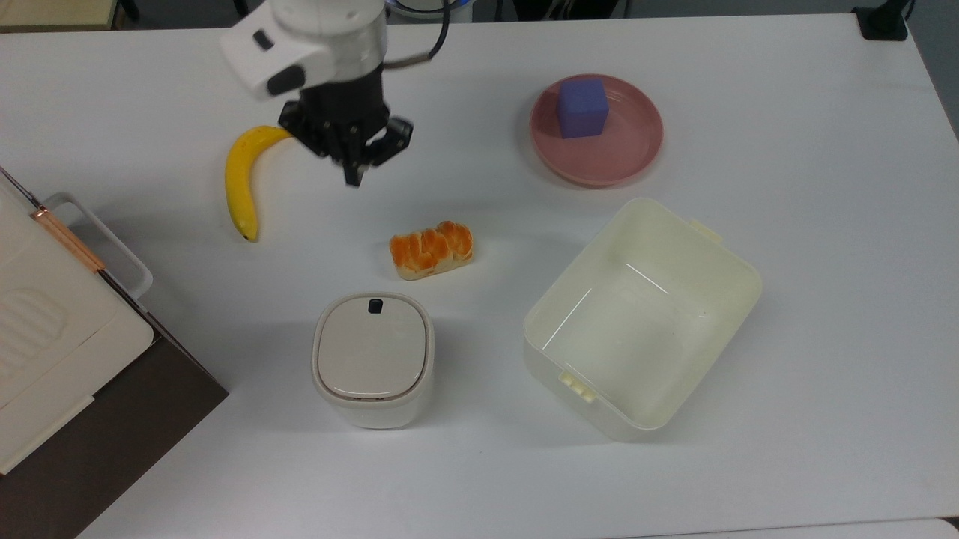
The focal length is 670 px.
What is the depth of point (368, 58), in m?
0.525
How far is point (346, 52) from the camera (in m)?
0.507
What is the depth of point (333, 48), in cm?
50.0
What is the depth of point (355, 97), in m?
0.559
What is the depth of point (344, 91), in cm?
54.9
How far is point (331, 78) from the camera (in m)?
0.527
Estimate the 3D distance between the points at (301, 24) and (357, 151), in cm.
16.9
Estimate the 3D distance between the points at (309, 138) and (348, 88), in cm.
11.6
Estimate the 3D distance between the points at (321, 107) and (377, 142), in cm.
10.2
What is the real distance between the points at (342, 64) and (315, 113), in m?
0.075
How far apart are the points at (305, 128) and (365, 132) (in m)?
0.066
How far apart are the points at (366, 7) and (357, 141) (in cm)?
15.9
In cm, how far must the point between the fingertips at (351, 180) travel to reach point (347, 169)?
2.8
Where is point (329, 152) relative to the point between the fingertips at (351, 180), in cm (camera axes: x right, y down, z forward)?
-1.4, -2.1, -4.6
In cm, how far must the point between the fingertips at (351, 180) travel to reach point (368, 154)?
5.8
